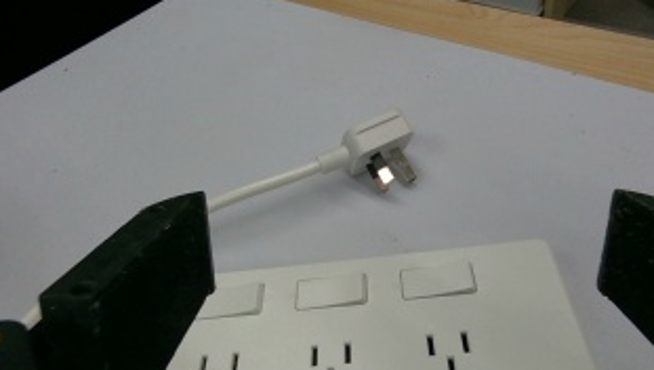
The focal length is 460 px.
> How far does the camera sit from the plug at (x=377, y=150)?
It's roughly 24.0 centimeters from the lens.
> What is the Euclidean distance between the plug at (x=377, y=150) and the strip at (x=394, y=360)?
They're about 11.1 centimeters apart.
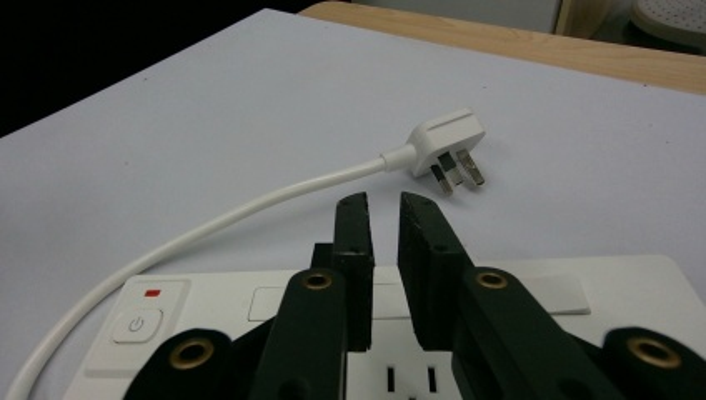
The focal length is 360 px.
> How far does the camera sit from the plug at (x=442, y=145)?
It's roughly 17.5 centimeters from the lens.
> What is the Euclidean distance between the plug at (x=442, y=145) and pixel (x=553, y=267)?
They're about 7.4 centimeters apart.
